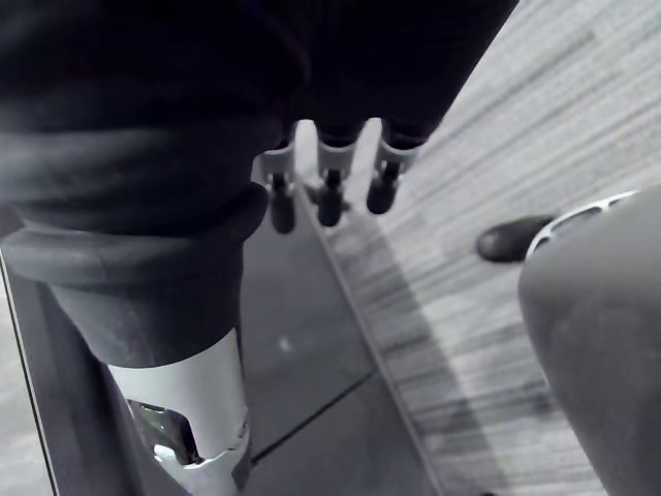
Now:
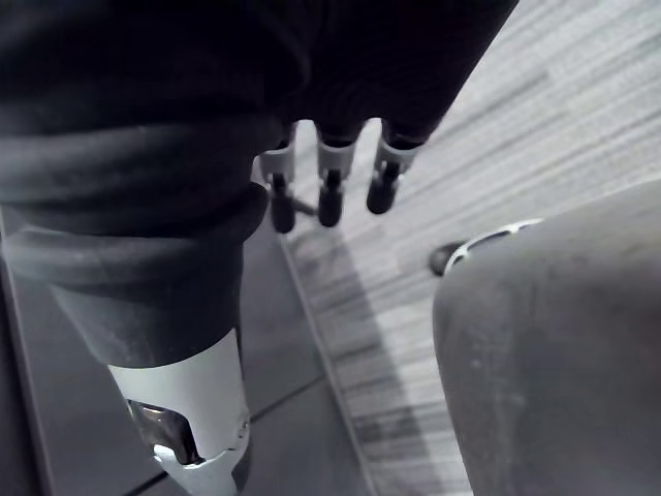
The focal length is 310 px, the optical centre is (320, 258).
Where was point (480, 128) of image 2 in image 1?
[523, 99]
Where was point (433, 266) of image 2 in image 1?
[481, 250]
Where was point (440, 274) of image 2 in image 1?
[492, 259]
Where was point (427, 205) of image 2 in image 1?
[469, 187]
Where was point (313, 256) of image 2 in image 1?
[353, 249]
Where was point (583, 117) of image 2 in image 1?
[637, 75]
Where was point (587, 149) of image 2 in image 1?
[646, 109]
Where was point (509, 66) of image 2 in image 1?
[550, 30]
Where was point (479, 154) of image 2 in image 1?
[524, 127]
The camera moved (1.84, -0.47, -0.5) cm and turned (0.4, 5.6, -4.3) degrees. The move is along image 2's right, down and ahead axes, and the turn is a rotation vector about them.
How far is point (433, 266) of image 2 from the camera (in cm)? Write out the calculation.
Same point in image 1: (481, 250)
Lens distortion: small
With the camera's turn undone = (481, 250) rotated by (-0.4, -5.6, 4.3) degrees = (444, 263)
Parallax in x = 444 - 433 = 11 px
Pixels from centre = 444 - 320 = 124 px
Depth = (focal length × move right - pixels from centre × move ahead) / parallax = (310 × 1.84 - 124 × (-0.5)) / 11 = (570.4 - (-62)) / 11 = 632.4 / 11 = 57.5 cm
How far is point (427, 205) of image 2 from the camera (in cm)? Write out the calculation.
Same point in image 1: (469, 187)
Lens distortion: small
With the camera's turn undone = (469, 187) rotated by (-0.4, -5.6, 4.3) degrees = (438, 202)
Parallax in x = 438 - 427 = 11 px
Pixels from centre = 438 - 320 = 118 px
Depth = (focal length × move right - pixels from centre × move ahead) / parallax = (310 × 1.84 - 118 × (-0.5)) / 11 = (570.4 - (-59)) / 11 = 629.4 / 11 = 57.2 cm
